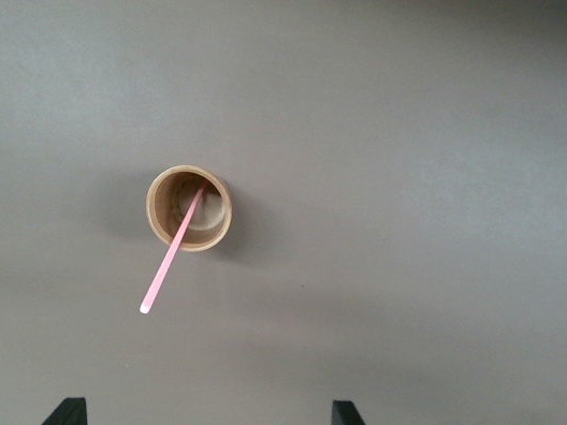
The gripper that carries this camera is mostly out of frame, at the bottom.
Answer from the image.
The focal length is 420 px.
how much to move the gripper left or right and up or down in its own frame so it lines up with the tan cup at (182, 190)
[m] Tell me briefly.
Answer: Go 0.056 meters left and 0.102 meters up.
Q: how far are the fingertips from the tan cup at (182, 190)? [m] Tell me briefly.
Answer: It measures 0.366 meters.
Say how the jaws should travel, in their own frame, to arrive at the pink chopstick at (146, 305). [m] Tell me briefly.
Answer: That's 0.063 meters left, 0.003 meters up and 0.172 meters forward.
